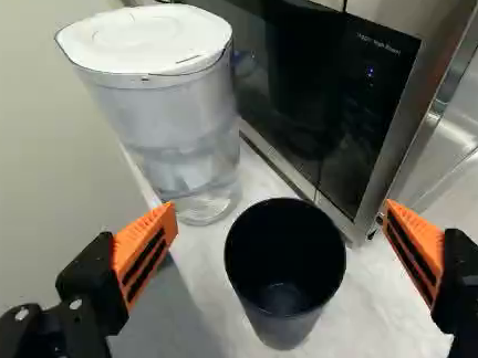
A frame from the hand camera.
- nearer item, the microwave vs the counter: the microwave
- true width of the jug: 5 in
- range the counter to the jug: 12 in
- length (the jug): 10 in
